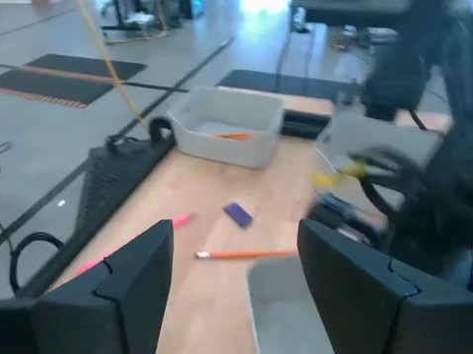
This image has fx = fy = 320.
Please estimate how far the orange pencil located at (245, 254) lies ahead of the gripper tips along its pointing axis. Use cm. Reply in plain English. Something like 27.6 centimetres.
Find the left/right offset of the orange pencil located at (245, 254) relative to the tips of the gripper. Use cm. Reply in plain English. Around 3.9 centimetres to the right.
